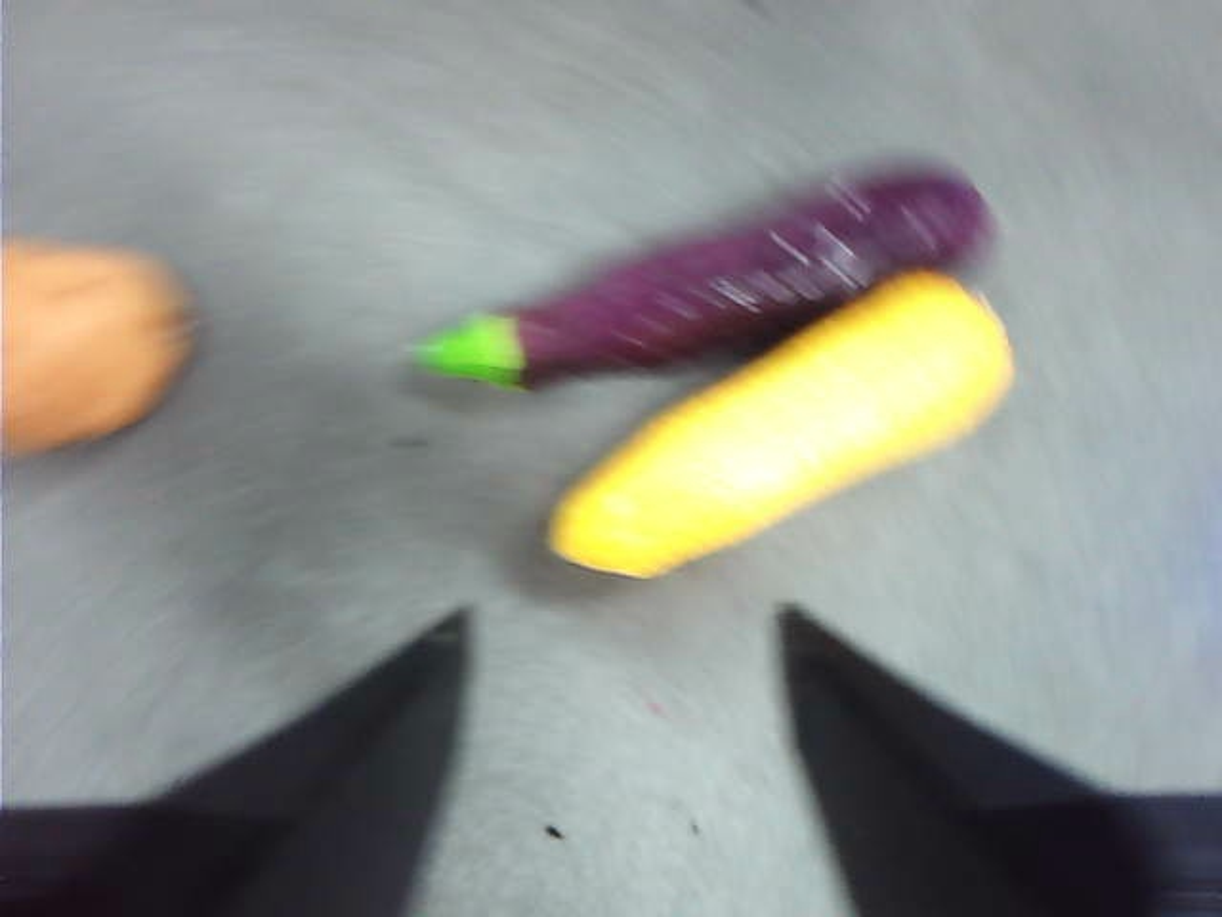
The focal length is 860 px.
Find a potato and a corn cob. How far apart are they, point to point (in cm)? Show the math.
Potato: pixel (77, 342), depth ≈ 24.4 cm
Corn cob: pixel (793, 432), depth ≈ 23.7 cm
Offset in the image plane ≈ 20.1 cm
Depth offset = 24.4 - 23.7 = 0.7 cm
Distance = √(offset in the image plane² + depth offset²) = √(20.1² + 0.7²) = 20.1 cm
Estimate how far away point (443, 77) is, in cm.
31.4
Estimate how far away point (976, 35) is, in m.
0.310
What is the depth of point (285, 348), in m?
0.289
